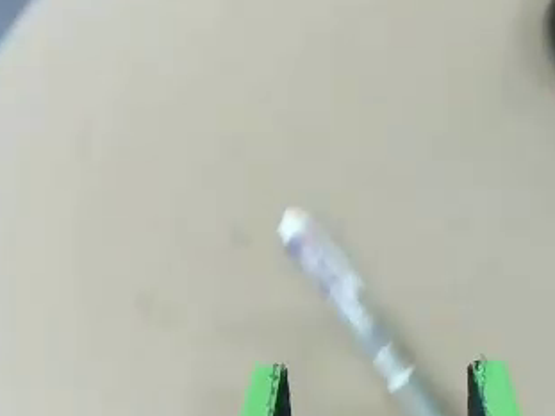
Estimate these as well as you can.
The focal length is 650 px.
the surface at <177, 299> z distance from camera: 31.2 centimeters
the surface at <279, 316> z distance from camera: 30.0 centimeters
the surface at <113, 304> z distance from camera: 31.9 centimeters
